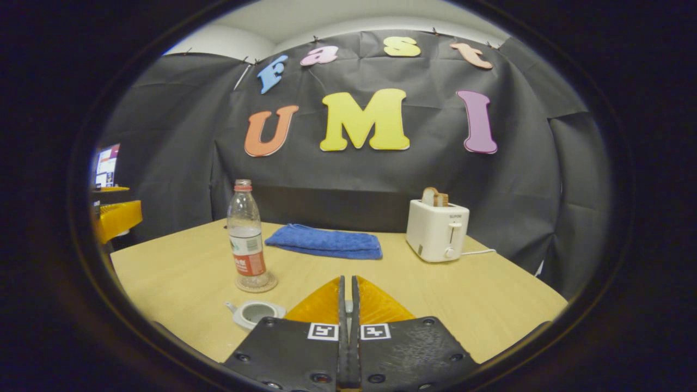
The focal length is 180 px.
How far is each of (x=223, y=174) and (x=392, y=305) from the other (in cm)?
108.1

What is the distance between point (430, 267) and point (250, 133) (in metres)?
1.04

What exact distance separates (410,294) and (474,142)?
1.879 ft

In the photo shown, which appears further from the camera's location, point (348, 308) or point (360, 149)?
point (360, 149)

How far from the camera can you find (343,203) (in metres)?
0.67

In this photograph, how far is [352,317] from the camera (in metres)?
0.08

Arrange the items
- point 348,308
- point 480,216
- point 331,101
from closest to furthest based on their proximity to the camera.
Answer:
point 348,308
point 480,216
point 331,101

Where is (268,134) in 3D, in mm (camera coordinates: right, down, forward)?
(-409, -365, 761)

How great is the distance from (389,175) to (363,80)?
52.5 cm

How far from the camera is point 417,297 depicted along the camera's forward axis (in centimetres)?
26.2

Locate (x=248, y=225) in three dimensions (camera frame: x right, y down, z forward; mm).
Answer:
(-168, 49, 254)

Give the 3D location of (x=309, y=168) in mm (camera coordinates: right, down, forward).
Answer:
(-167, -141, 696)

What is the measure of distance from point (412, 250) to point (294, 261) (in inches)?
13.51

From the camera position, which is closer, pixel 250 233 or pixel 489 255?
pixel 250 233

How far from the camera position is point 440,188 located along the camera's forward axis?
22.42 inches

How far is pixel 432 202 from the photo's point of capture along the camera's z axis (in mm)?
467

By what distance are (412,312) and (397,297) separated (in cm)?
5.3

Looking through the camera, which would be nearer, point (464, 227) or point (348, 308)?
point (348, 308)

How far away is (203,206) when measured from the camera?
30.19 inches

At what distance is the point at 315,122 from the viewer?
0.70 metres

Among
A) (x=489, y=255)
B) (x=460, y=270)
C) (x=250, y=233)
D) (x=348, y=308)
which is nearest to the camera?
(x=348, y=308)

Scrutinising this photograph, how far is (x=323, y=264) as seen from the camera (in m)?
0.41

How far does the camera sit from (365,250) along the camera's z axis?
1.543 ft
